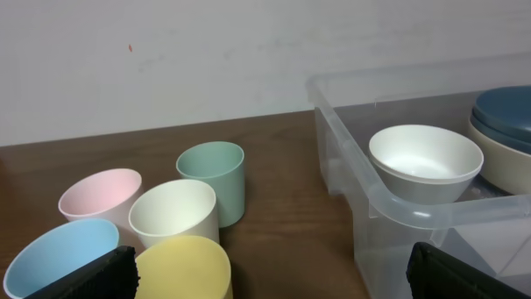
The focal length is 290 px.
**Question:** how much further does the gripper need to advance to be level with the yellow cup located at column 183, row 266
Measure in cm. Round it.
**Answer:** About 9 centimetres.

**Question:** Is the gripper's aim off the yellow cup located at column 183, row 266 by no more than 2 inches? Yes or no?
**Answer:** No.

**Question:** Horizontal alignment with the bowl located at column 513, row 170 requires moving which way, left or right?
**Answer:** Right.

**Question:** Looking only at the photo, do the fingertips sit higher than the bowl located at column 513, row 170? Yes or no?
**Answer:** No.

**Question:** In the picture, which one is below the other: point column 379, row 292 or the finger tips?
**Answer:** Point column 379, row 292.

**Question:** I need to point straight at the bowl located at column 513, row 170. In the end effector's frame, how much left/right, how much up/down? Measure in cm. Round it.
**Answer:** Right 26 centimetres, down 7 centimetres.

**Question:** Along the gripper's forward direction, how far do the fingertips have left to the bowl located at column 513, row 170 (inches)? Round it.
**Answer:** About 8 inches.

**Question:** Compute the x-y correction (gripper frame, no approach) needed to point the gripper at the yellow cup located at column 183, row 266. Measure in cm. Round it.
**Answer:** Left 7 centimetres, down 10 centimetres.

